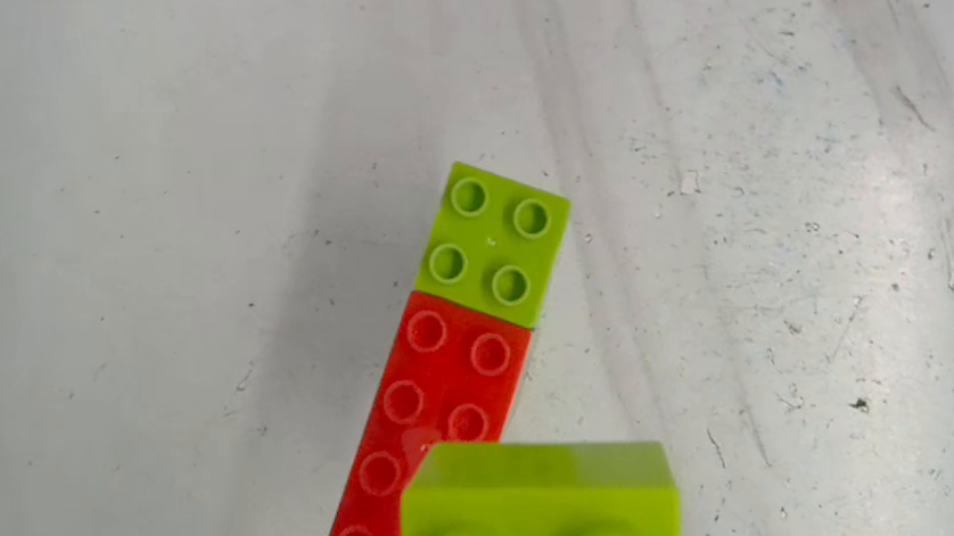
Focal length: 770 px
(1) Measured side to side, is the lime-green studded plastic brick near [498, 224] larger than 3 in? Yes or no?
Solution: no
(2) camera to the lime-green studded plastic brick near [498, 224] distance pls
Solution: 7.7 in
